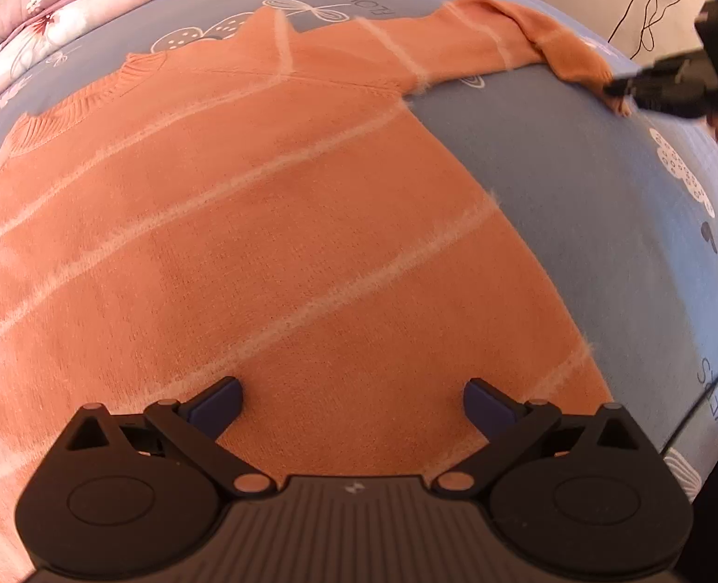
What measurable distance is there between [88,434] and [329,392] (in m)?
0.10

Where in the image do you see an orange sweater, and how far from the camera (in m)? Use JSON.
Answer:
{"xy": [265, 241], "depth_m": 0.167}

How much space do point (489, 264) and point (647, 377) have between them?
13.7 centimetres

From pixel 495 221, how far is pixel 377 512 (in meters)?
0.17

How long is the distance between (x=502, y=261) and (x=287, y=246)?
111mm

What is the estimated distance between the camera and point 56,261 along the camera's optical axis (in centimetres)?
15.3

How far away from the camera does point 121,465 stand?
5.5cm

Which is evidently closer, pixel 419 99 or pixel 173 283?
pixel 173 283

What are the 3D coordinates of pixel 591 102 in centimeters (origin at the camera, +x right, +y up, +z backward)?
(25.6, 20.9, -27.7)

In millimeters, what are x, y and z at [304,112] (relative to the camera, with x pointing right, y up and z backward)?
(-35, 118, -207)

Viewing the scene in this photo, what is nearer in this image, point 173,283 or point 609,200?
point 173,283

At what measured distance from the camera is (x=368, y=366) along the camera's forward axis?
0.15 m

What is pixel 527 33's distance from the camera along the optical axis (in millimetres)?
275

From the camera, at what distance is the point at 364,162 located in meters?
0.19

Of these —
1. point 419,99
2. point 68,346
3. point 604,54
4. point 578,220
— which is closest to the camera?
point 68,346

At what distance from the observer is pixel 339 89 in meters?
0.22

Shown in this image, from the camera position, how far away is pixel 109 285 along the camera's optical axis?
0.493ft

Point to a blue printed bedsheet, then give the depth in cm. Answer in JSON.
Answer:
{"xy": [567, 181], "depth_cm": 21.6}

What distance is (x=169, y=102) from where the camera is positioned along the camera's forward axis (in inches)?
8.31
